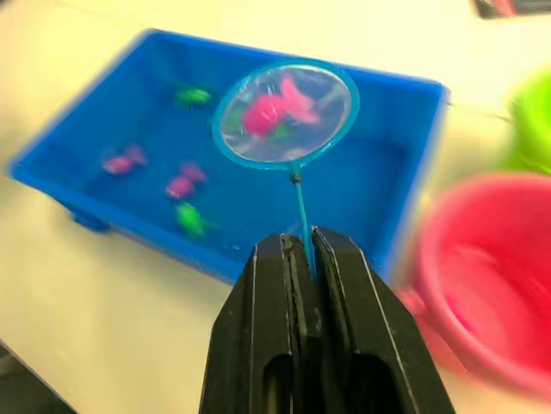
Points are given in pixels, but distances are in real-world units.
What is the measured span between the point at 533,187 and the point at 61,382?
0.349 m

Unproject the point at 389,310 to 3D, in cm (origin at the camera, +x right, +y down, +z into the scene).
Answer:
(2.1, 1.9, 6.2)

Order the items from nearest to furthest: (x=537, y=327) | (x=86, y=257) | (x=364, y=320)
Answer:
(x=364, y=320) < (x=537, y=327) < (x=86, y=257)

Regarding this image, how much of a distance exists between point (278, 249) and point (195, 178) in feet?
0.806

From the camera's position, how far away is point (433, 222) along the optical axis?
0.637ft

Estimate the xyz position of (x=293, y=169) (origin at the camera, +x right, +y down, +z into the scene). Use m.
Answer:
(0.007, -0.015, 0.144)

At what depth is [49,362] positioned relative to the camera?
0.866 ft

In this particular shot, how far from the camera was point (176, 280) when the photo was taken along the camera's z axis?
27.1cm

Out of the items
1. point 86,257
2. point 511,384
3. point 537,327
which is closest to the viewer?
point 511,384

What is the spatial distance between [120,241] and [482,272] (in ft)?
0.950

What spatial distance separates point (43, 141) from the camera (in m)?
0.285

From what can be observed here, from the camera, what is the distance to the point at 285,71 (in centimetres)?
17.6

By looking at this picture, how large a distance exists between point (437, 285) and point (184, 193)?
219 mm

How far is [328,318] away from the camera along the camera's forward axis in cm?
6.7

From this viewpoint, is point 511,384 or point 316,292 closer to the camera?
point 316,292

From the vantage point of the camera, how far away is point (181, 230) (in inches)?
11.35

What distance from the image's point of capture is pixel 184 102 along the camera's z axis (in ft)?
1.220

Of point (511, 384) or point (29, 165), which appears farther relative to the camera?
point (29, 165)

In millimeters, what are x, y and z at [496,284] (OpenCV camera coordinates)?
(151, 54, 229)

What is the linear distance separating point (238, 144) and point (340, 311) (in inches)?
4.27

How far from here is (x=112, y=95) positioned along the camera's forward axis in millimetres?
330

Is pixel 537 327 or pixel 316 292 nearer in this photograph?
pixel 316 292

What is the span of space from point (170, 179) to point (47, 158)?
104mm
